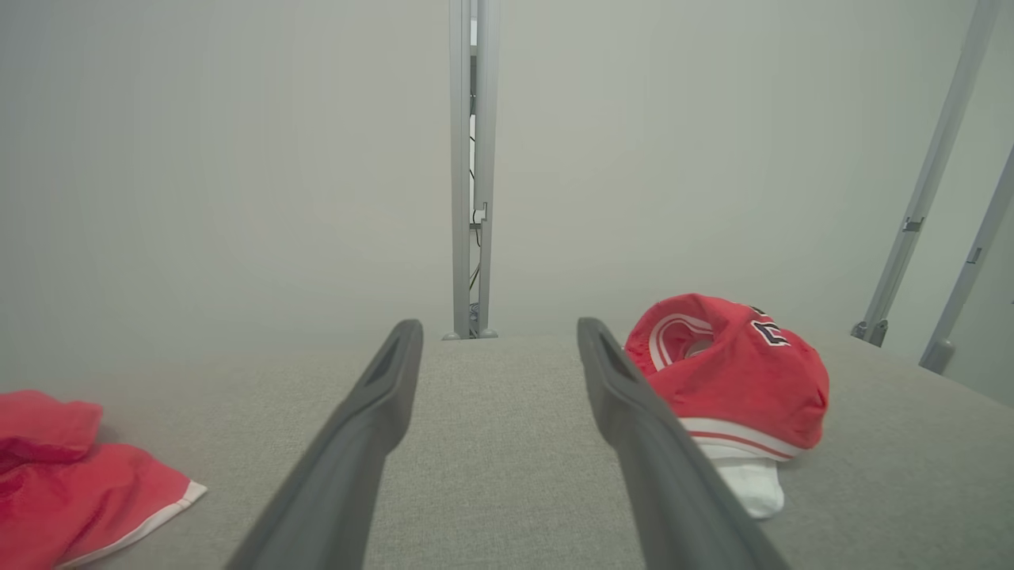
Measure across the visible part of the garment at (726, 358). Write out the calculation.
Actual size ≈ 14.5 cm
Edges: (678, 296), (799, 453)
Size in the image = √((799 − 678)² + (453 − 296)²) = 198 px
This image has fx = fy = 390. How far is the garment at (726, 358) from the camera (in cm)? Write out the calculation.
Distance from the camera = focal length × actual size / size in the image = 390 × 14.5 / 198 = 28.6 cm
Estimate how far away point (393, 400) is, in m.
0.079
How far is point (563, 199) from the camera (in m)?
0.731
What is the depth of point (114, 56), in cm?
51.8
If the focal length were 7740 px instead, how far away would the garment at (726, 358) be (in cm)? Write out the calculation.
Distance from the camera = focal length × actual size / size in the image = 7740 × 14.5 / 198 = 566.8 cm
